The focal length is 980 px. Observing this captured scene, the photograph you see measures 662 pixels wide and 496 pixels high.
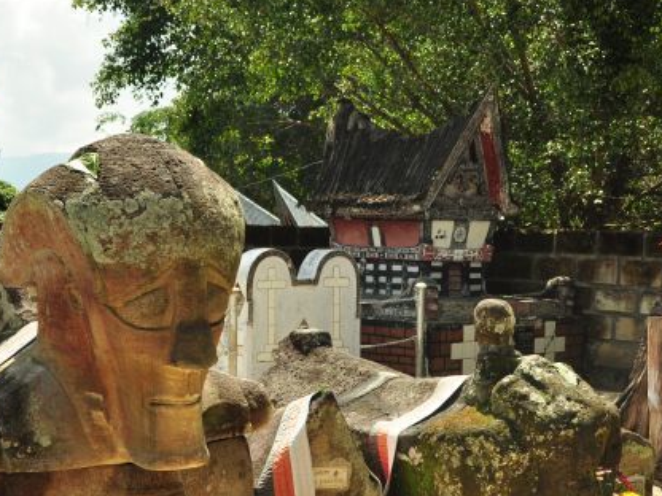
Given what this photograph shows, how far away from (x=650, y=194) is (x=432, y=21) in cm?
352

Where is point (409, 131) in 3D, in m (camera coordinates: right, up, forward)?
(1.15, 1.73, 14.80)

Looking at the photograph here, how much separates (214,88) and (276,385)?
947 centimetres

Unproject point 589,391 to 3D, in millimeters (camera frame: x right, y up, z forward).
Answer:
(1597, -896, 6233)

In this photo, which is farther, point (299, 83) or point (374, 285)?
point (299, 83)

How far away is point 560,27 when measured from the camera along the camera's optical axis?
12088 millimetres

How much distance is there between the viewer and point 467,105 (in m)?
13.7

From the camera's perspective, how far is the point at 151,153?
2575mm

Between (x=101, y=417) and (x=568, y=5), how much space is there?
1015 cm

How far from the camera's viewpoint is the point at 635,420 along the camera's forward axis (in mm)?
8659

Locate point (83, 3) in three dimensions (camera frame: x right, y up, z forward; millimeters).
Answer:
(-5159, 5097, 20321)

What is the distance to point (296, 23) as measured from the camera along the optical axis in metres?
13.0

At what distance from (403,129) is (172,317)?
12.7m

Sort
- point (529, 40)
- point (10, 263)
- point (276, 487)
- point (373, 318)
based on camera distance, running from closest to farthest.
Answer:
point (10, 263) → point (276, 487) → point (373, 318) → point (529, 40)

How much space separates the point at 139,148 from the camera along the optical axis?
2.60 m

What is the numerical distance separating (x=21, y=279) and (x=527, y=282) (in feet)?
35.2

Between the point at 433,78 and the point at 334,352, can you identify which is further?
the point at 433,78

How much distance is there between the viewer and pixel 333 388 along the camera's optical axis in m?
7.09

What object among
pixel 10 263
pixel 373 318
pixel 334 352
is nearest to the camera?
pixel 10 263

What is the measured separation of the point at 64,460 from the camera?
8.86 feet

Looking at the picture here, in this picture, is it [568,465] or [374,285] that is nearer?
[568,465]

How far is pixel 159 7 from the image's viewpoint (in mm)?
19710

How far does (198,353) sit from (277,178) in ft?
53.8
